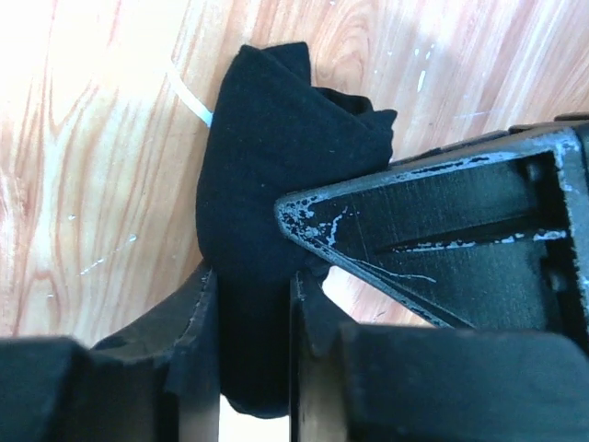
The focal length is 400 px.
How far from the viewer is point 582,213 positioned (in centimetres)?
9.2

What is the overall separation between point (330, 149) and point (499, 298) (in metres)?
0.07

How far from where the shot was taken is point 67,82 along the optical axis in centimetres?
10.7

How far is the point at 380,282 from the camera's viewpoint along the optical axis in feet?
0.41

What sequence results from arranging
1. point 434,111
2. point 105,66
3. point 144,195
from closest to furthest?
point 105,66 → point 144,195 → point 434,111

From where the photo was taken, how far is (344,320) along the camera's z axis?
3.48 inches

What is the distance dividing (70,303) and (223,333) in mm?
55

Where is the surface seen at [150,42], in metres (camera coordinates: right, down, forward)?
(-0.043, -0.053, 0.114)

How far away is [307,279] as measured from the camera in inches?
4.65

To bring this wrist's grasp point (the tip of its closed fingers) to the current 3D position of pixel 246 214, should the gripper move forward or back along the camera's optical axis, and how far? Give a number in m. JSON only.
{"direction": "back", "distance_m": 0.021}

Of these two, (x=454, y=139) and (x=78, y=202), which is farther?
(x=454, y=139)

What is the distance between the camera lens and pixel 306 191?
0.12 m

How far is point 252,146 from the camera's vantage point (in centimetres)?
12.6

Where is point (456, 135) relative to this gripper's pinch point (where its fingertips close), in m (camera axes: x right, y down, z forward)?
(0.097, -0.061, 0.059)

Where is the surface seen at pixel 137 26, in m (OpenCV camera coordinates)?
(-0.045, -0.056, 0.111)

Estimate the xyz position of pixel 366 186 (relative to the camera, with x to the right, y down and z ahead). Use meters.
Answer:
(0.021, -0.010, 0.118)

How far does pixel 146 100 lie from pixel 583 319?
0.13m

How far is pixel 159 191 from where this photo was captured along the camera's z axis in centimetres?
13.4

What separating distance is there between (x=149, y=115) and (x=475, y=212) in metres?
0.10

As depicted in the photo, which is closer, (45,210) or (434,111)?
(45,210)

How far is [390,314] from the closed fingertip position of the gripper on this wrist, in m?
0.12

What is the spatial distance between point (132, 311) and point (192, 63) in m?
0.09

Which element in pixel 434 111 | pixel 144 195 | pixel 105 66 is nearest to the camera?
pixel 105 66

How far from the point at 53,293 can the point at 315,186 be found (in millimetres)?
94

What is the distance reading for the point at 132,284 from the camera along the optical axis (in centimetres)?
14.1

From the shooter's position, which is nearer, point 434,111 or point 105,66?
point 105,66

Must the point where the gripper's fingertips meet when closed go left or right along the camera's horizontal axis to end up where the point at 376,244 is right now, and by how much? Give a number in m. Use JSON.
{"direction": "right", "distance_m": 0.039}
